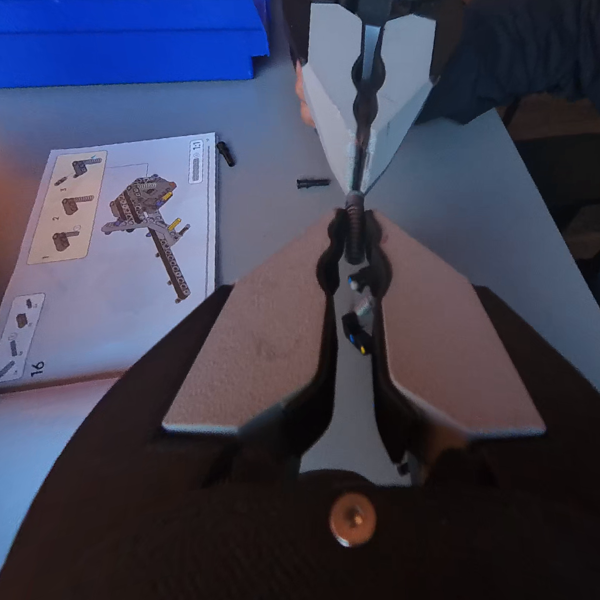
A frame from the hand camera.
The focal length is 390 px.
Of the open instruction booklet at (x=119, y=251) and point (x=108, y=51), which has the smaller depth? The open instruction booklet at (x=119, y=251).
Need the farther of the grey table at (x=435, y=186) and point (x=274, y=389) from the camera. The grey table at (x=435, y=186) is further away.
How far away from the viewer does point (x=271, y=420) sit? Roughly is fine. The depth is 7cm.
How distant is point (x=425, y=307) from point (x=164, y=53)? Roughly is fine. About 35cm.
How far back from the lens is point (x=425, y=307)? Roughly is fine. I'd say 9cm.
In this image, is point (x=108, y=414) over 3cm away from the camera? Yes
